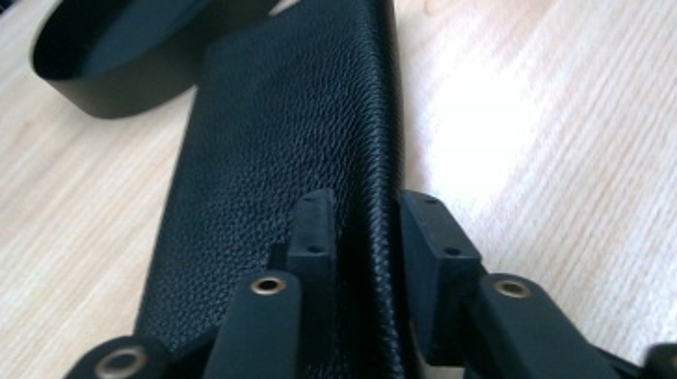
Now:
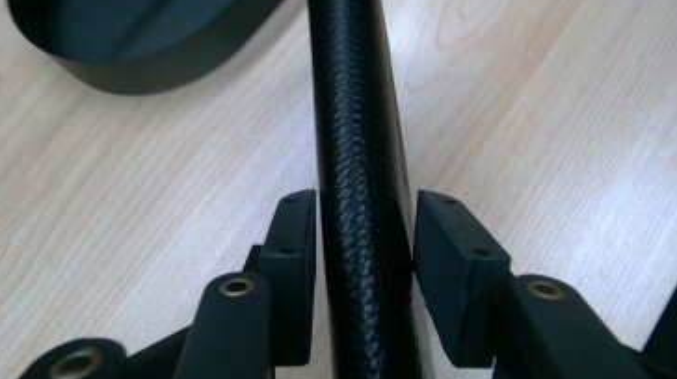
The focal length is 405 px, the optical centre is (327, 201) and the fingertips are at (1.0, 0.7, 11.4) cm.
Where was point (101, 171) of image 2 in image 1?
[82, 189]
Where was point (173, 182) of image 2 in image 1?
[143, 190]
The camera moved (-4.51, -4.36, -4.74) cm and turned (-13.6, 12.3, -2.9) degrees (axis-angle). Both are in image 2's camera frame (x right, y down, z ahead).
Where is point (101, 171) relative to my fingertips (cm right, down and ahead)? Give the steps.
In image 1: (82, 189)
Lens distortion: small
Without the rotation = (82, 189) rotated by (13.6, -12.3, 2.9) degrees = (-69, 60)
Shift in x = -69 − 101 = -170 px
Pixels from centre = -69 − 327 = -396 px
Depth = (focal length × move right − pixels from centre × move ahead) / shift = (405 × (-4.51) − (-396) × (-4.74)) / (-170) = (-1826.55 − 1877.04) / (-170) = -3703.59 / (-170) = 21.8 cm
Right of the camera = (x − centre x) × depth / focal length = (101 − 327) × 21.8 / 405 = -12.2 cm
Down from the camera = (y − centre y) × depth / focal length = (171 − 201) × 21.8 / 405 = -1.6 cm
Offset = (right, down, depth) − fingertips = (-12.2, -1.6, 21.8) − (1.0, 0.7, 11.4) = (-13.2, -2.3, 10.4) cm
Between the fingers? no
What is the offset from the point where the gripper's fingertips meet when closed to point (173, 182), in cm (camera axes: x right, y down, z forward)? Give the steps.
In image 1: (143, 190)
Lens distortion: small
Without the rotation = (143, 190) rotated by (13.6, -12.3, 2.9) degrees = (17, 69)
Shift in x = 17 − 173 = -156 px
Pixels from centre = 17 − 327 = -310 px
Depth = (focal length × move right − pixels from centre × move ahead) / shift = (405 × (-4.51) − (-310) × (-4.74)) / (-156) = (-1826.55 − 1469.4) / (-156) = -3295.95 / (-156) = 21.1 cm
Right of the camera = (x − centre x) × depth / focal length = (173 − 327) × 21.1 / 405 = -8.0 cm
Down from the camera = (y − centre y) × depth / focal length = (182 − 201) × 21.1 / 405 = -1.0 cm
Offset = (right, down, depth) − fingertips = (-8.0, -1.0, 21.1) − (1.0, 0.7, 11.4) = (-9.0, -1.7, 9.7) cm
Between the fingers? no
